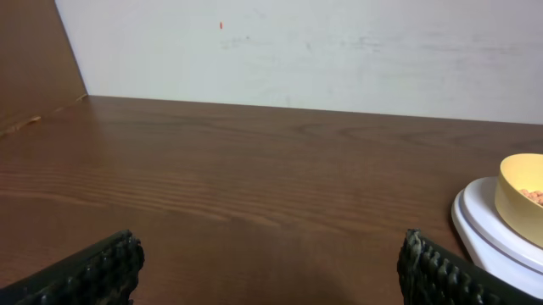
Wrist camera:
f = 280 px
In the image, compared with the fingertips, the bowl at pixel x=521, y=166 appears higher.
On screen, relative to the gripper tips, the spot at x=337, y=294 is lower.
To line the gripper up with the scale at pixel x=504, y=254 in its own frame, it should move 9 inches right and 5 inches down.
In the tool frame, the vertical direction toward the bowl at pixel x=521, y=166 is down.
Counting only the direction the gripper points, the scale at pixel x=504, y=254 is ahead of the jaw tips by 5 inches.
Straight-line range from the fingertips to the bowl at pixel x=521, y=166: 13 inches.
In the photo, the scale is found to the right of the gripper.
